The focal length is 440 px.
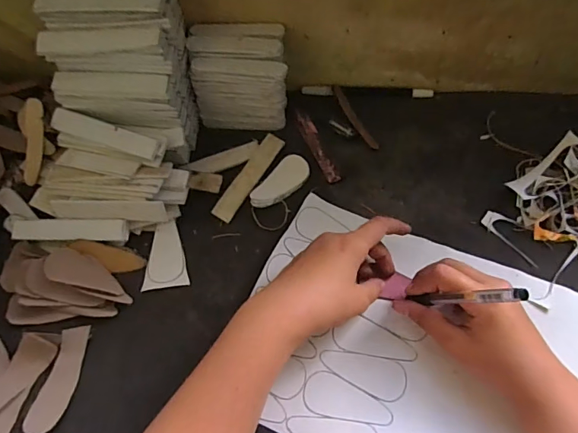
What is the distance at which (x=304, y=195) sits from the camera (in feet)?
1.423

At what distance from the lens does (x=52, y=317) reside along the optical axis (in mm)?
389

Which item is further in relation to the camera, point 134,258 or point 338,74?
point 338,74

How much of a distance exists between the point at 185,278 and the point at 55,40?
0.238 meters

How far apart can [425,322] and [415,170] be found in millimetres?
173

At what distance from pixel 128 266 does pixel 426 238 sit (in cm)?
28.2

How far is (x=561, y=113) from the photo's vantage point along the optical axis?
462mm

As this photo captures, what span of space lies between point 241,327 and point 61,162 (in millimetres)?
247

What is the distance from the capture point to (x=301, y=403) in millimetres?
355

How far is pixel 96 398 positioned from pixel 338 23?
397mm

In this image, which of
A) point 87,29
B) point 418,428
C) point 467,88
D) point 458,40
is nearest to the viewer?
point 418,428

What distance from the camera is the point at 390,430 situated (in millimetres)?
339

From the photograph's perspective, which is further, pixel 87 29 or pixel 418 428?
pixel 87 29

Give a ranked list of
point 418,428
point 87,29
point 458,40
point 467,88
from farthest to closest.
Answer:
point 467,88
point 458,40
point 87,29
point 418,428

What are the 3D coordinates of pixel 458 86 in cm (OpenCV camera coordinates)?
(18.8, -14.4, 47.6)

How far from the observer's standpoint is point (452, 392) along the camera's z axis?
1.146ft

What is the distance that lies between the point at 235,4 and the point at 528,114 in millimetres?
320

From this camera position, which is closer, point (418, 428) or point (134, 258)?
point (418, 428)

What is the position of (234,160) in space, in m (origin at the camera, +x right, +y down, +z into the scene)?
(-0.056, -0.058, 0.458)

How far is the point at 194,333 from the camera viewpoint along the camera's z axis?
1.272 ft

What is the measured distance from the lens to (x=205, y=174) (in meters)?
0.448

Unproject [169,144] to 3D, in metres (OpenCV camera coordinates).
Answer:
(-0.113, -0.068, 0.419)

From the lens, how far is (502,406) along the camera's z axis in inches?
13.30
